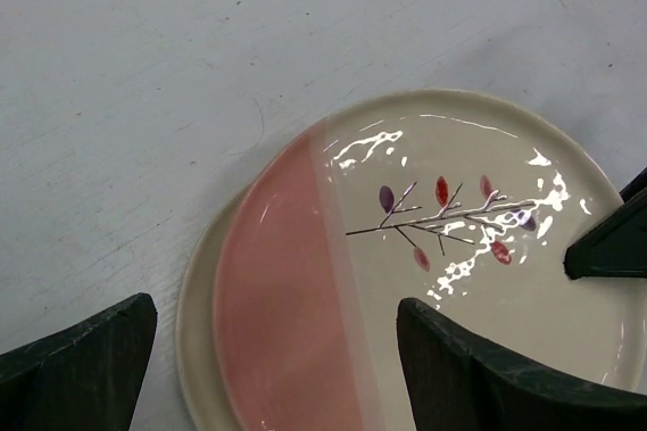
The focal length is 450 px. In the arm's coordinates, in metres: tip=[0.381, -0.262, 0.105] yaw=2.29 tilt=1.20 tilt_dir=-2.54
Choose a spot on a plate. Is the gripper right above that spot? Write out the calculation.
Plate: at (446, 198)
Spot straight below the gripper: (237, 333)
Offset right in the picture ≈ 0.105 m
Offset up in the picture ≈ 0.073 m
Picture right, in the arm's axes = (cos(yaw), sin(yaw)) = (cos(2.29), sin(2.29)) = (-0.659, 0.752)
Picture up, in the arm's axes = (-sin(yaw), cos(yaw)) = (-0.752, -0.659)
Move = offset right × picture right + offset up × picture up = 0.105 × (-0.659, 0.752) + 0.073 × (-0.752, -0.659) = (-0.124, 0.031) m
Goal = tip + move = (0.381, -0.262) + (-0.124, 0.031) = (0.257, -0.231) m
Length of the move = √((-0.124)² + 0.031²) = 0.128 m
Lined up (within 0.02 m)? 0.128 ≥ 0.02, so no
